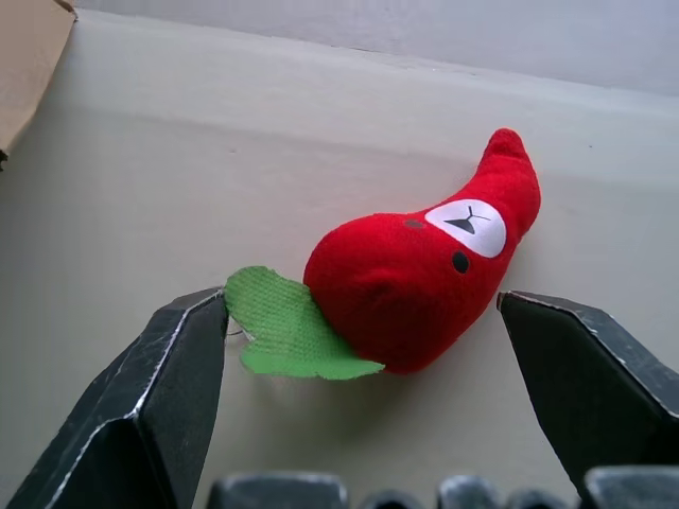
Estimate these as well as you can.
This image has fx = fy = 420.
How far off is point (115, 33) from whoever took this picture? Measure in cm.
17 centimetres
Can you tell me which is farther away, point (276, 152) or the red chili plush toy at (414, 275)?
point (276, 152)
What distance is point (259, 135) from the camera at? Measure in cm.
16 centimetres
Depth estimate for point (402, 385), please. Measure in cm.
12 centimetres
